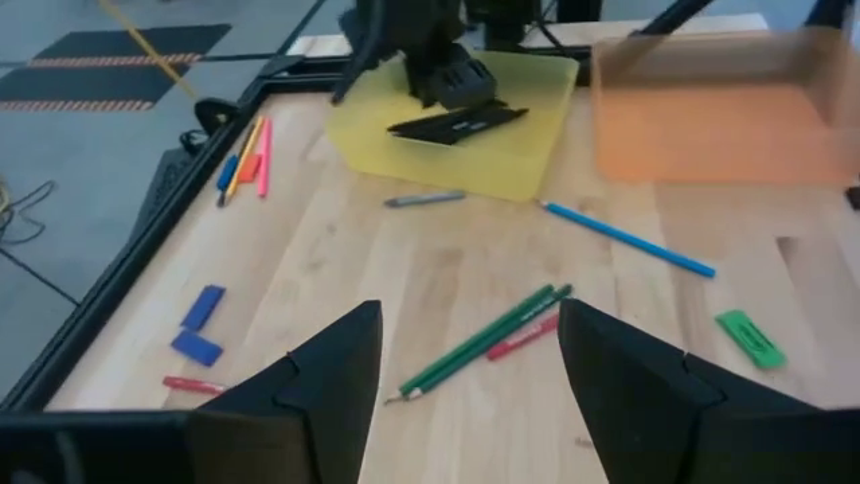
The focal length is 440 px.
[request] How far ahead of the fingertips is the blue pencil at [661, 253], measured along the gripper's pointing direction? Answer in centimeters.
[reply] The blue pencil at [661, 253] is 27.1 centimeters ahead.
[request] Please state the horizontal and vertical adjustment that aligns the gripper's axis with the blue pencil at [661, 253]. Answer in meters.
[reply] It's 0.196 meters right and 0.084 meters down.
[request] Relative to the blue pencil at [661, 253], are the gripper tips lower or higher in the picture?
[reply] In the picture, the gripper tips appear lower than the blue pencil at [661, 253].
